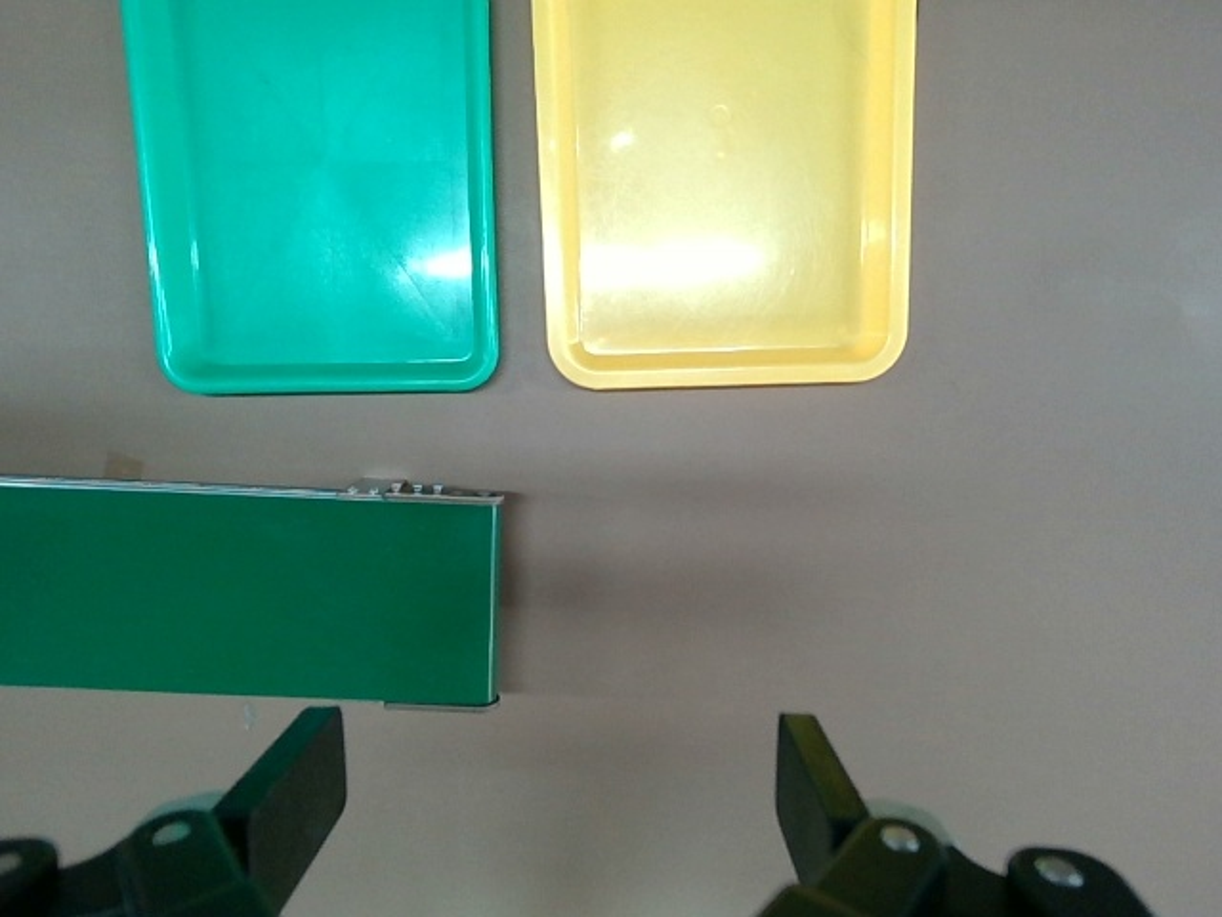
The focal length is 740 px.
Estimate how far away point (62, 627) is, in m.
0.523
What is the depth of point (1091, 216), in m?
0.553
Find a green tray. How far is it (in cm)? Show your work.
Position in the image: (316, 132)
Opposite edges: (143, 200), (490, 189)
Span in the image = √((490 − 143)² + (200 − 189)²) = 347 px
Actual span ≈ 25.0 cm
Distance = focal length × actual span / span in the image = 740 × 25.0 / 347 = 53.3 cm
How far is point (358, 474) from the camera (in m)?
0.579
